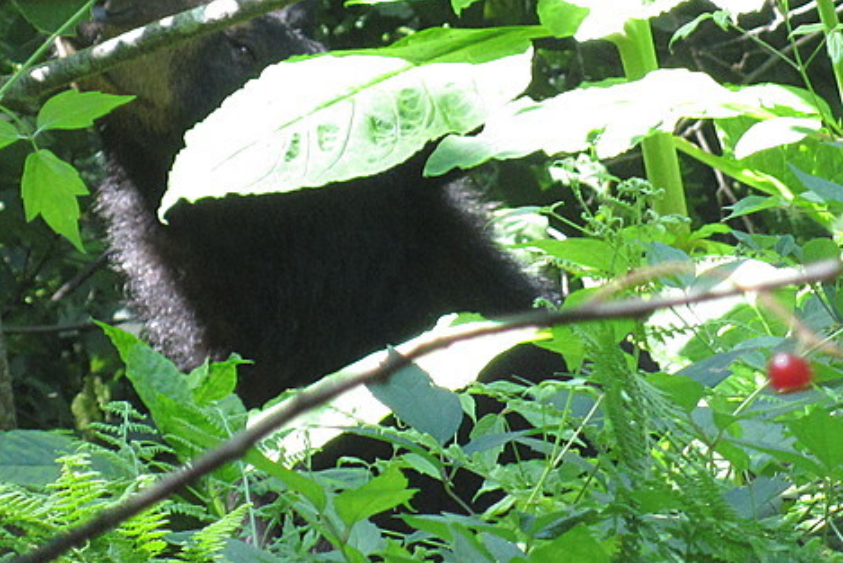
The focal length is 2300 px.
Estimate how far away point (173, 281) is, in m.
3.382
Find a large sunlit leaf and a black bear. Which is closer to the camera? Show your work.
Large sunlit leaf: pixel (608, 117), depth ≈ 201.7 cm
Black bear: pixel (283, 241), depth ≈ 332.4 cm
Depths: 201.7 < 332.4
Answer: large sunlit leaf
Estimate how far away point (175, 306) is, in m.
3.376
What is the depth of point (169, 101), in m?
3.203
